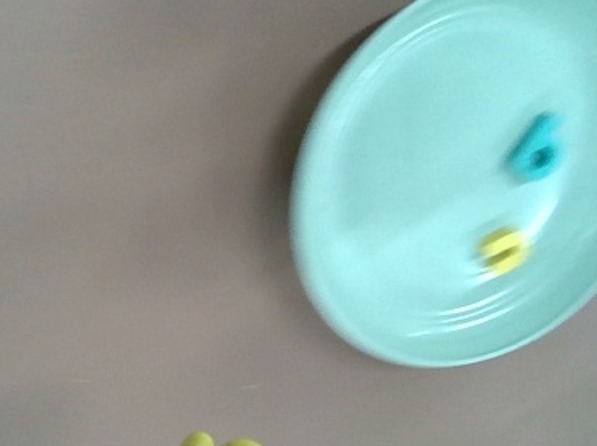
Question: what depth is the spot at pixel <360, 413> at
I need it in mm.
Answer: 364

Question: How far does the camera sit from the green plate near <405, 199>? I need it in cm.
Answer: 31.5

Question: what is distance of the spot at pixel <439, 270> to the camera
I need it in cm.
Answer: 33.6

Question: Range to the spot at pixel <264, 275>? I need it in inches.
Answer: 12.2

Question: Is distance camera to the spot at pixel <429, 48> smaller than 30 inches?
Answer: Yes.

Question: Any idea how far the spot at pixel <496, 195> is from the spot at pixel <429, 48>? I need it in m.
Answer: 0.089

